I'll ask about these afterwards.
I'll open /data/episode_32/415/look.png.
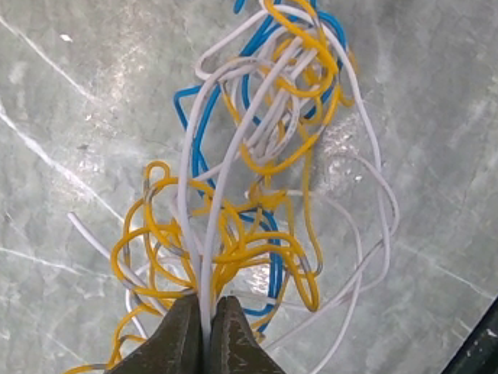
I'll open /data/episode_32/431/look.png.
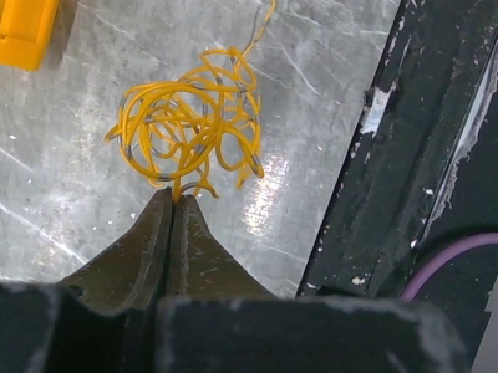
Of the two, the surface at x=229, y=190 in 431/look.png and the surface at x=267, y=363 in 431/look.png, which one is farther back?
Probably the surface at x=229, y=190 in 431/look.png.
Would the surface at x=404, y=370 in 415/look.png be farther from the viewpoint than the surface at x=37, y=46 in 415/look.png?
Yes
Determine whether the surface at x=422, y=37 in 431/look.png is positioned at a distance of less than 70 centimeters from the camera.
Yes
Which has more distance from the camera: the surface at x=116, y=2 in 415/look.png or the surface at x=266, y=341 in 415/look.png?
I think the surface at x=266, y=341 in 415/look.png.
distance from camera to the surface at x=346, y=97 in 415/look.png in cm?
21.9 centimeters or so.
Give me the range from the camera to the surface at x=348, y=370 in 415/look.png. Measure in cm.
Approximately 25.3 centimeters.
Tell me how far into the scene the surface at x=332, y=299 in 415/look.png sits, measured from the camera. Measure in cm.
About 24.2 centimeters.
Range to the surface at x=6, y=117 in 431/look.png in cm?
Somewhere near 28.7 centimeters.
